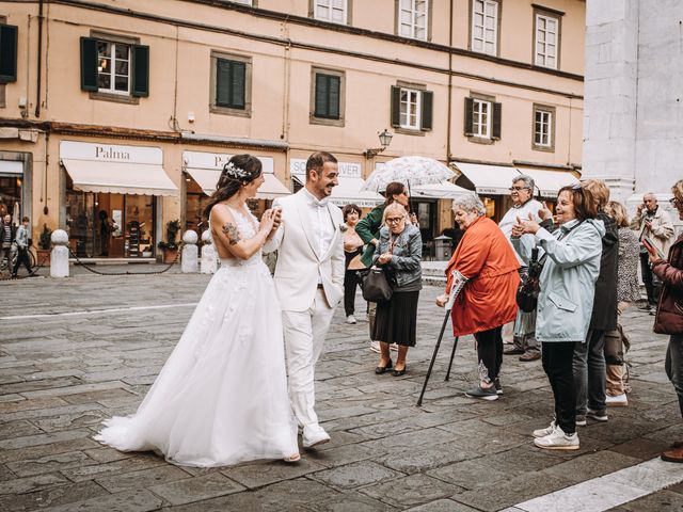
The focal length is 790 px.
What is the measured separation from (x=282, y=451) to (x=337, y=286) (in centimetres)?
112

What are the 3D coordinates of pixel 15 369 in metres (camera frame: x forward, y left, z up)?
(7.23, 2.98, -1.04)

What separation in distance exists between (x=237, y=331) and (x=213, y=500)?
3.52 feet

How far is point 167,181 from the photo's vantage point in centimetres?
2261

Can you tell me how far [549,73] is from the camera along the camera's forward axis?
3238 centimetres

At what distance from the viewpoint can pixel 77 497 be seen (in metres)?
4.03

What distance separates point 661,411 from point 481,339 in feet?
4.79

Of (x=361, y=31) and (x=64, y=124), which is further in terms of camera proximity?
(x=361, y=31)

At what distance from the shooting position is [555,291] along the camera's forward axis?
5.08 meters

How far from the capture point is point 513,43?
3116cm

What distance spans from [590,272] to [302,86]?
21475mm

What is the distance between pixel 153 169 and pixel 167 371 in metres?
18.9

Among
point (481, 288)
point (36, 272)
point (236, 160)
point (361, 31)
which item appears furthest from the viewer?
point (361, 31)

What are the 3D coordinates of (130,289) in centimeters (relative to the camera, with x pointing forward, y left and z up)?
(1506, 401, -64)

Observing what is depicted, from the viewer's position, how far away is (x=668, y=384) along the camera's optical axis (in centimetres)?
700

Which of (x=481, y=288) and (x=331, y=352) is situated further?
(x=331, y=352)

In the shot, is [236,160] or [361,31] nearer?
[236,160]

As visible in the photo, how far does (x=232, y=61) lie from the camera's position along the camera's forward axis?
24.0m

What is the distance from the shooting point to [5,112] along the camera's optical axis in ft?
68.4

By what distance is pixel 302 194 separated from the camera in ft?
16.8

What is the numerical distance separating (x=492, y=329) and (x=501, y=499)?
244 cm

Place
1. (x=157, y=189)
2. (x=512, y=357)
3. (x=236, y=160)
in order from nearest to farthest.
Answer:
(x=236, y=160)
(x=512, y=357)
(x=157, y=189)

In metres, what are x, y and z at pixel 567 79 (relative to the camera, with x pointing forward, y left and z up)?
(33.12, -9.44, 7.39)
